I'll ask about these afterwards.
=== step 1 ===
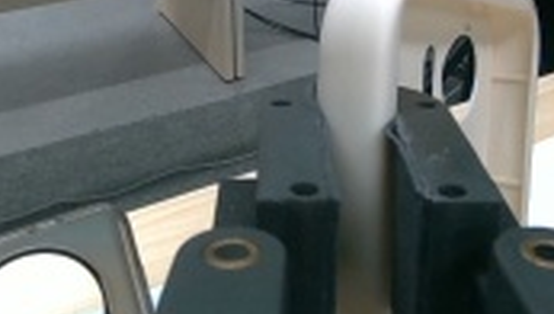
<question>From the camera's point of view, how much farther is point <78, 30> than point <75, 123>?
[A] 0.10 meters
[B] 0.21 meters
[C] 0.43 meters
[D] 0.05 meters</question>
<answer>[C]</answer>
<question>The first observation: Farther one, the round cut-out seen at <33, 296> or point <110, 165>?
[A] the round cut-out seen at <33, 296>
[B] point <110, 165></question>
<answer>[B]</answer>
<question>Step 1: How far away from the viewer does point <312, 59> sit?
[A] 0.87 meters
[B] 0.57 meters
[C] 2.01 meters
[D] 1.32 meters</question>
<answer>[C]</answer>
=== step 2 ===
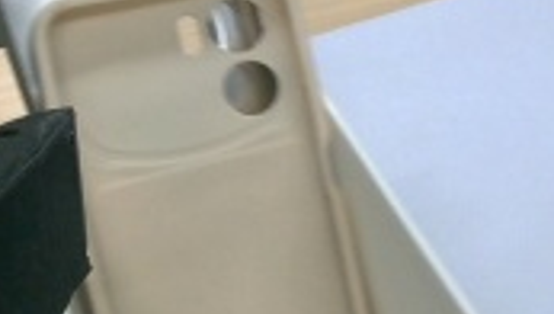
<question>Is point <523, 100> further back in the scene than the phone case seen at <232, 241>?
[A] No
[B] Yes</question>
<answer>[B]</answer>
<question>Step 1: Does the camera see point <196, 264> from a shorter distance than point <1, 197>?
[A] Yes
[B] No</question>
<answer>[A]</answer>
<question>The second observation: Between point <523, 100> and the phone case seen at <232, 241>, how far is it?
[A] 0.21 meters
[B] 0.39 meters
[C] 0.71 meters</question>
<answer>[A]</answer>
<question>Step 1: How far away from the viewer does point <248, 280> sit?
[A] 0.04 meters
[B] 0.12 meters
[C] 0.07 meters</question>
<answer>[C]</answer>
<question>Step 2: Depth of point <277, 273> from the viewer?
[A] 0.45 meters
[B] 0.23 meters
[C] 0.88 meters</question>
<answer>[B]</answer>
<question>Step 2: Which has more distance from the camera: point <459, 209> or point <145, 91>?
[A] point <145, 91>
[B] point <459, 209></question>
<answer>[B]</answer>
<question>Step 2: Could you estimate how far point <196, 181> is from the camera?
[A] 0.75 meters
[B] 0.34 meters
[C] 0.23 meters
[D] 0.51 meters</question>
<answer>[C]</answer>
